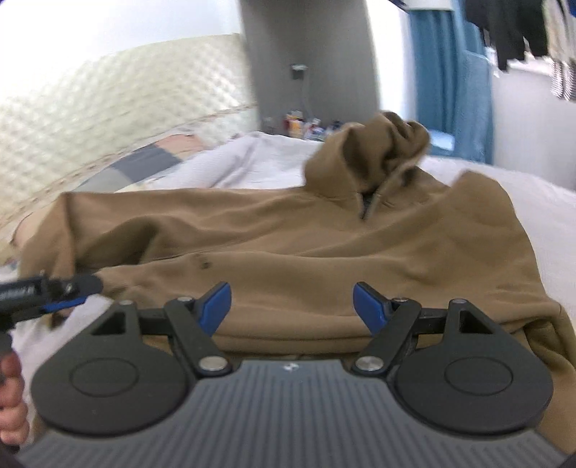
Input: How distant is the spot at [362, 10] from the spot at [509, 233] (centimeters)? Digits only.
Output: 130.7
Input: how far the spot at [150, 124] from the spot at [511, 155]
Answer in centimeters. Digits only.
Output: 231.6
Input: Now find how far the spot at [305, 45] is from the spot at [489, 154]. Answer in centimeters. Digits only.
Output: 153.6
